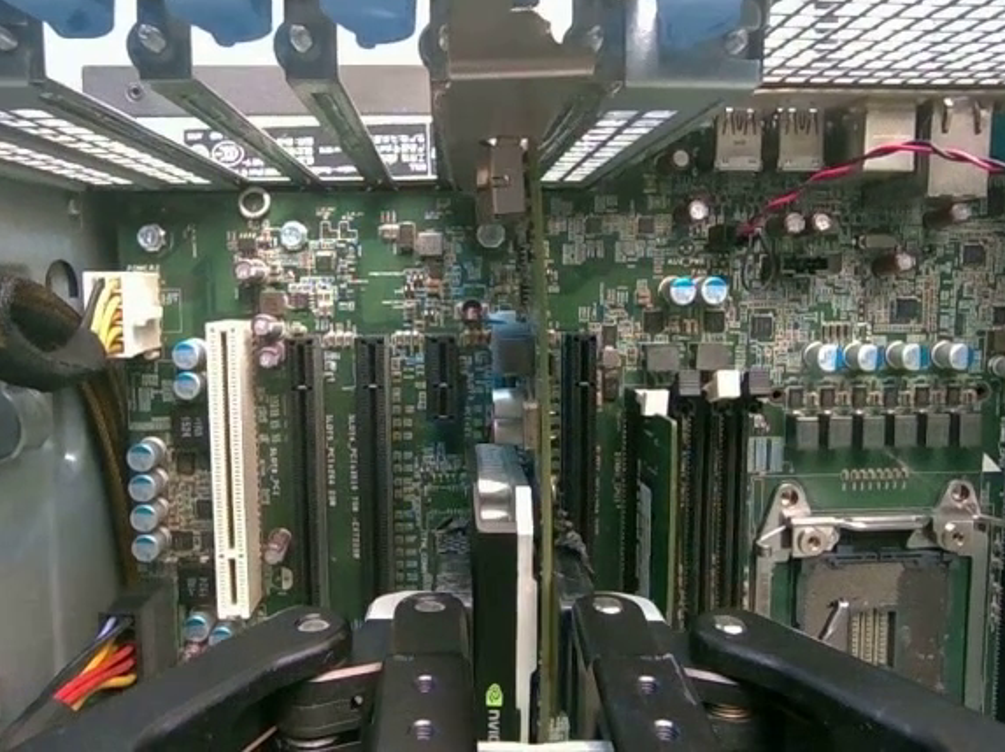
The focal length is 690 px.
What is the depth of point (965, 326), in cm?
21.4
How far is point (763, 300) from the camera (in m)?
0.21
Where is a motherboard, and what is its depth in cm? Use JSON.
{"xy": [779, 414], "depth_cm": 21.4}
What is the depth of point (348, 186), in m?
0.20
